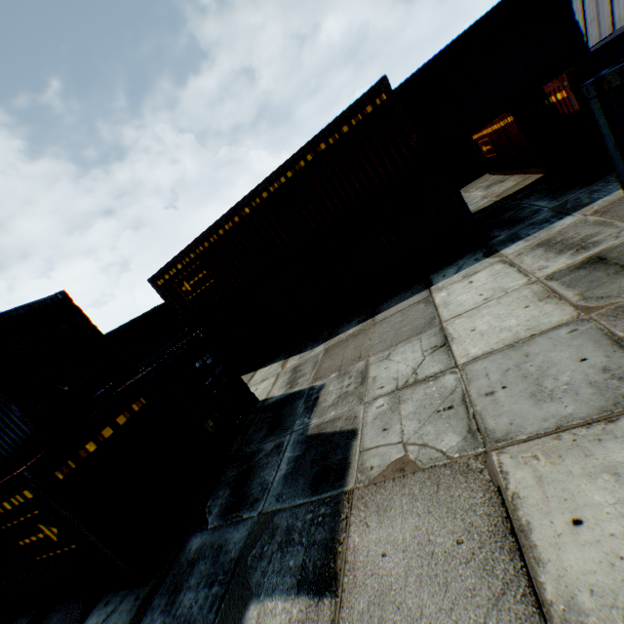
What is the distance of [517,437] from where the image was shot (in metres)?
3.84

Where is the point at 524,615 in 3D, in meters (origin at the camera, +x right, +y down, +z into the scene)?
(1.71, 2.45, 2.51)

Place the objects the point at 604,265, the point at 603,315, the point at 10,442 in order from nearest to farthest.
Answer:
the point at 603,315
the point at 604,265
the point at 10,442

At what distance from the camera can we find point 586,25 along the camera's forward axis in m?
22.0

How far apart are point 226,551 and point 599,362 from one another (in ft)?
20.5

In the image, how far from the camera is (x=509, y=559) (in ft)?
9.43

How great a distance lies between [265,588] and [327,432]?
2.71m

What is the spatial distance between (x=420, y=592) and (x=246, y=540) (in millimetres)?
3151

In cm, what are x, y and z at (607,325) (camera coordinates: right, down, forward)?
(422, 19, 445)

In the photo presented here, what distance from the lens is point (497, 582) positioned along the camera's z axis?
2.78 metres

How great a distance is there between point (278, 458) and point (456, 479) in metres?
3.91

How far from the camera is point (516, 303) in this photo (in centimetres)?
625

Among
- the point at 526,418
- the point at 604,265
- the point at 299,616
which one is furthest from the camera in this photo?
the point at 604,265

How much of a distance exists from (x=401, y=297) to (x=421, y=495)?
24.2ft

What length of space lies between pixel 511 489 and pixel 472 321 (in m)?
3.94

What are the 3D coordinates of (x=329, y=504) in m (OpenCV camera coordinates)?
(0.26, 2.92, 4.73)

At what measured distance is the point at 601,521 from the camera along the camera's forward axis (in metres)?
2.72

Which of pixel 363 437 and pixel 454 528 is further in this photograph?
pixel 363 437

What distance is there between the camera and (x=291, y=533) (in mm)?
4688

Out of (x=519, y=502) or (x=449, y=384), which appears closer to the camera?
(x=519, y=502)

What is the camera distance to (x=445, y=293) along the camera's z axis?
870 centimetres

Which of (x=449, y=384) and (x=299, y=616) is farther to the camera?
(x=449, y=384)

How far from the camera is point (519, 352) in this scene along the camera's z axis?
5051 mm
